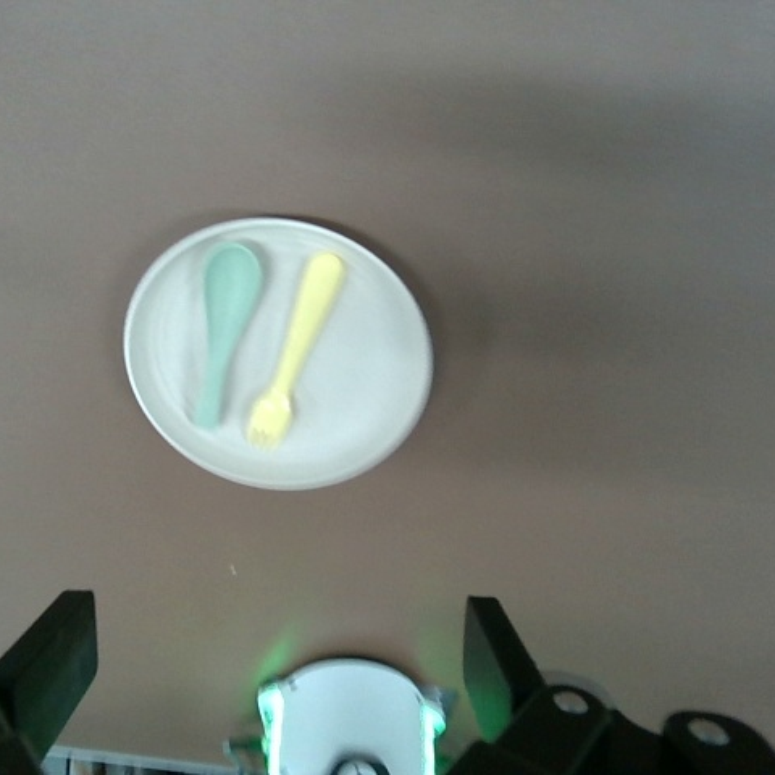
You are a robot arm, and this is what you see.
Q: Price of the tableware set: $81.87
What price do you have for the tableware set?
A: $81.87
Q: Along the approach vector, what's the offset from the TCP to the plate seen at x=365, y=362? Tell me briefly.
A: 0.269 m forward.
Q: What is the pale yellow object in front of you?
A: A fork
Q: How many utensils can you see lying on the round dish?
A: Two
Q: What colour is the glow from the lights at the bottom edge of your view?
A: Green
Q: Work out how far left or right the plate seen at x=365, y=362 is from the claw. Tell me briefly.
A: 0.040 m to the right, more or less.
